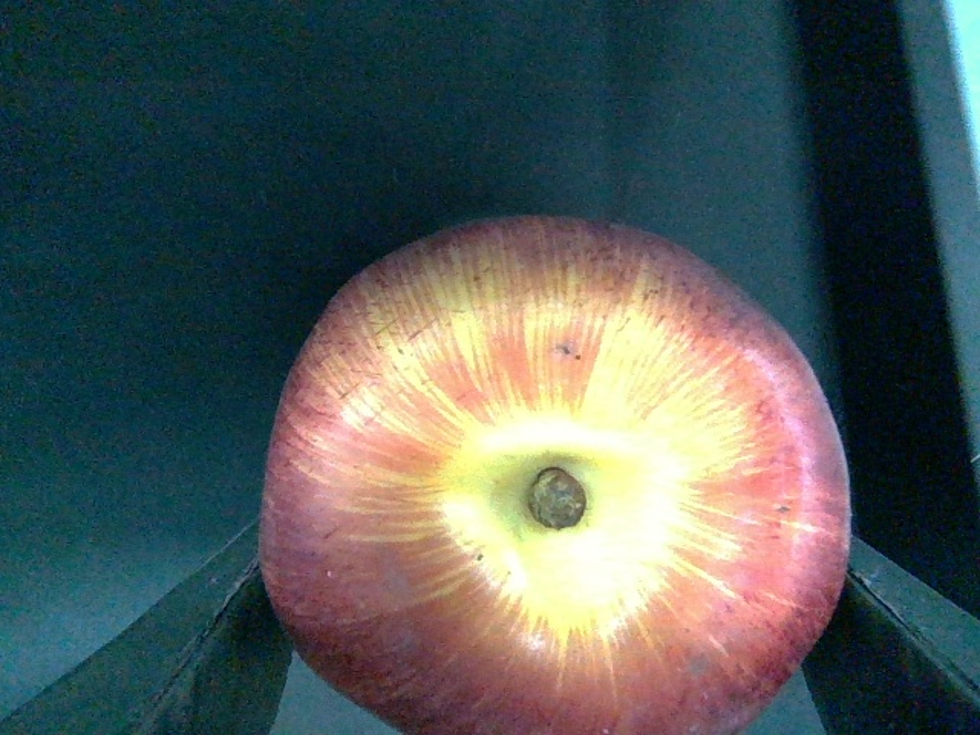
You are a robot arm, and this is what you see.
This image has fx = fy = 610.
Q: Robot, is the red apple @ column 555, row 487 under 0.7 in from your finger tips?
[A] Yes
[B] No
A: B
